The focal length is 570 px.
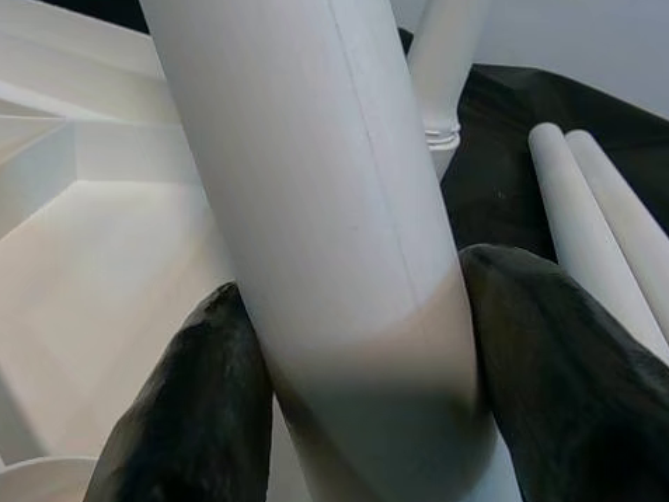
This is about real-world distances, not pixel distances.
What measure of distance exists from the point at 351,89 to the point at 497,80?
47.3 cm

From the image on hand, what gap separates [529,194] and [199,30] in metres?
0.357

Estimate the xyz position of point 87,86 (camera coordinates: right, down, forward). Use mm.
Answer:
(-123, -82, 273)

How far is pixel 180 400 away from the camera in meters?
0.066

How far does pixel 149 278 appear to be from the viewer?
21.5 cm

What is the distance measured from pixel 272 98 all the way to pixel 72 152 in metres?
0.210

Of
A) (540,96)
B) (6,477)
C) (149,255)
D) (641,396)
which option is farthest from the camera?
(540,96)

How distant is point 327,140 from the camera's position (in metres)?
0.071

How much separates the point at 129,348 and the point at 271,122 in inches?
5.35

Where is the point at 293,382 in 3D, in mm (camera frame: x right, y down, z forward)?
(-6, 18, 81)

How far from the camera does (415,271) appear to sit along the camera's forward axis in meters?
0.078

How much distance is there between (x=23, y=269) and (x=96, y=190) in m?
0.060

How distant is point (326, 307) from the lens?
0.075 m

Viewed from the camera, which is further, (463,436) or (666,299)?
(666,299)

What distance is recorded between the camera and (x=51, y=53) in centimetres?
27.9

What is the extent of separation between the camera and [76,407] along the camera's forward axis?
0.517ft

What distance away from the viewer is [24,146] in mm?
226

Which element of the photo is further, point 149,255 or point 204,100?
point 149,255

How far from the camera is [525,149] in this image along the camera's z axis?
467 mm

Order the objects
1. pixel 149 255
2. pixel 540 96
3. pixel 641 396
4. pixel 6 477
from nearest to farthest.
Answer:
pixel 641 396 < pixel 6 477 < pixel 149 255 < pixel 540 96

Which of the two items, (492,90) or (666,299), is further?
(492,90)

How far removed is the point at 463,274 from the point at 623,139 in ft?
1.575

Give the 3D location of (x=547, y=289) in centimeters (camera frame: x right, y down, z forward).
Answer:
(2.7, 0.5, 7.3)
